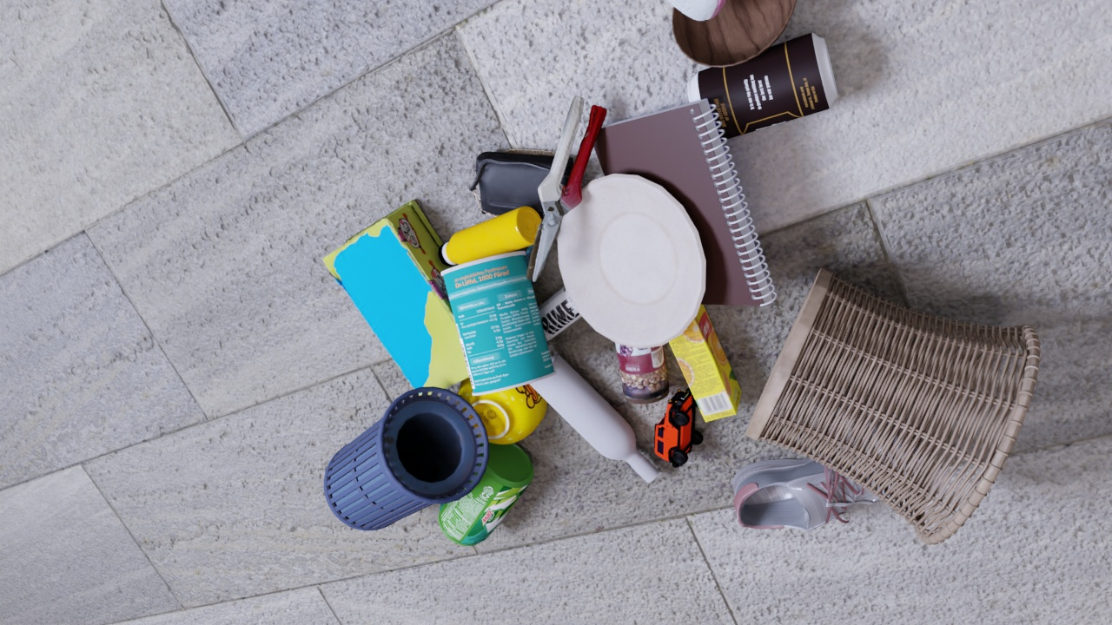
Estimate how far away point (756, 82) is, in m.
0.729
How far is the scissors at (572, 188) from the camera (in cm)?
84.4
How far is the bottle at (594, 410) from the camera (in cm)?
99.4
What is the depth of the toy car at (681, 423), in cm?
96.1
